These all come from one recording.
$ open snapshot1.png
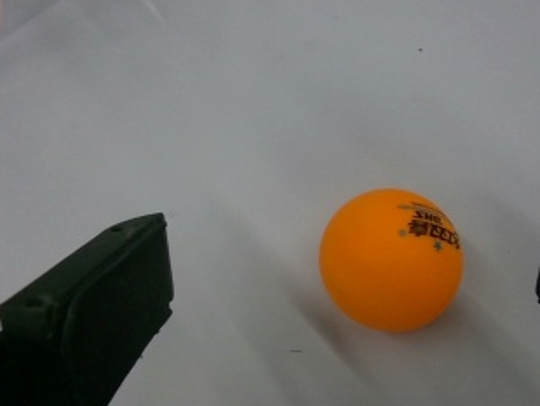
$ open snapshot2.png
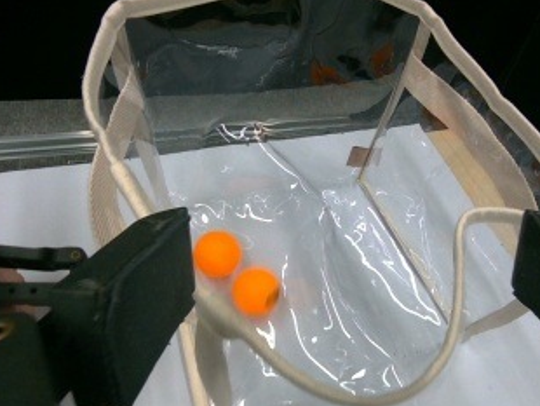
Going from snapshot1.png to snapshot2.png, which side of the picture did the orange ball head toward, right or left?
left
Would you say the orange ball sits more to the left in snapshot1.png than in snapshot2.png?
no
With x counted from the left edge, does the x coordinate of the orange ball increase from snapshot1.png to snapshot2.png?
no
